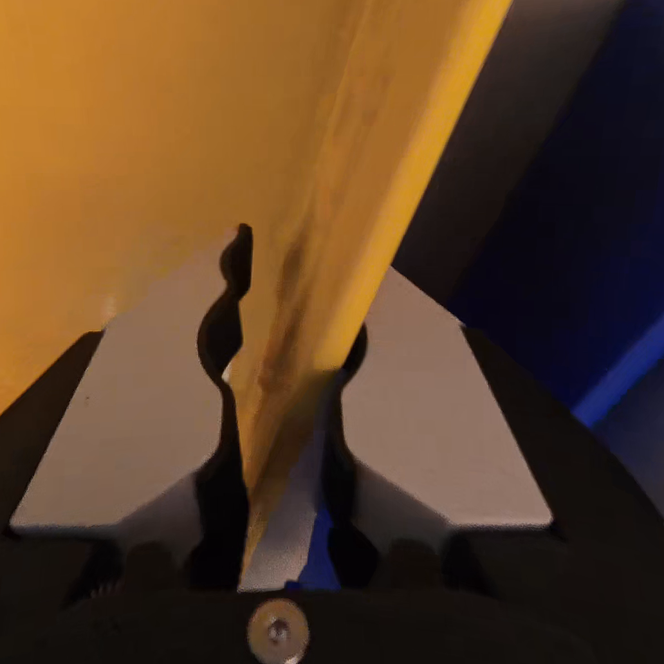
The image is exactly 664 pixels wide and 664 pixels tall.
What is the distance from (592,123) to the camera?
0.133 m

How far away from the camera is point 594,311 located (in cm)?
10.2

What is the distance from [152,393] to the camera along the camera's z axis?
81 mm

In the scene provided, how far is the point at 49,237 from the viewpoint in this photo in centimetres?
18.9

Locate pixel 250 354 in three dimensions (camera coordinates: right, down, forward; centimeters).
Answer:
(-3.6, 0.7, 21.2)

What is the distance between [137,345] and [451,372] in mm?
54

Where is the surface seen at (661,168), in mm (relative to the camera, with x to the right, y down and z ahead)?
(59, -31, 97)

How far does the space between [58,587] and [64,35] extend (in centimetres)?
15.8

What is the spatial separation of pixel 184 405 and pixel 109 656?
3.5cm

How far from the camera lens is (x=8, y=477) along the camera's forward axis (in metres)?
0.068

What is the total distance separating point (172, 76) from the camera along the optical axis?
15.1cm

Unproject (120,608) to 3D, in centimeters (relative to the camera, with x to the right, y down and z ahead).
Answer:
(-2.2, 2.7, 5.4)

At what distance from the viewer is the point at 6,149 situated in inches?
6.61

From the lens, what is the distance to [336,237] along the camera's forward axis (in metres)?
0.101

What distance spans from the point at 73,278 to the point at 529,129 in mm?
177

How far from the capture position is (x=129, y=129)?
0.532 feet
